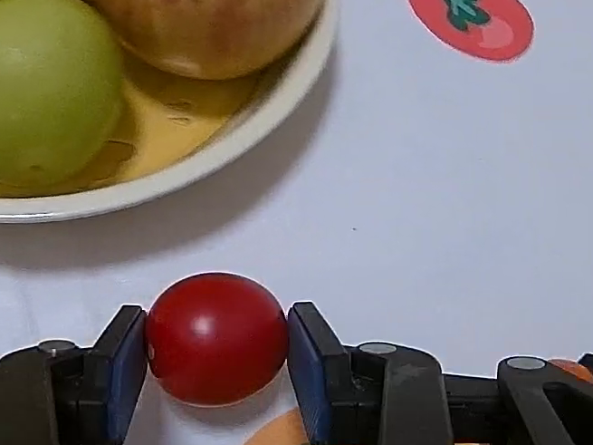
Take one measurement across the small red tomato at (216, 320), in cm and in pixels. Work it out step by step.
Actual span ≈ 3.0 cm
Opposite edges: (216, 273), (216, 405)
Span in the image = 405 − 273 = 132 px
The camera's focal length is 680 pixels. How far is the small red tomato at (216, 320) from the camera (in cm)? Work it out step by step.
Distance = focal length × actual span ÷ span in the image = 680 × 3.0 ÷ 132 = 15.5 cm
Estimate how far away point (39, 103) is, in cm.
17.1
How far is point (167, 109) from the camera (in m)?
0.221
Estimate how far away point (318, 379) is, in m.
0.115
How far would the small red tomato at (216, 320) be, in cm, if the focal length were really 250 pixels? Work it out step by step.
Distance = focal length × actual span ÷ span in the image = 250 × 3.0 ÷ 132 = 5.7 cm
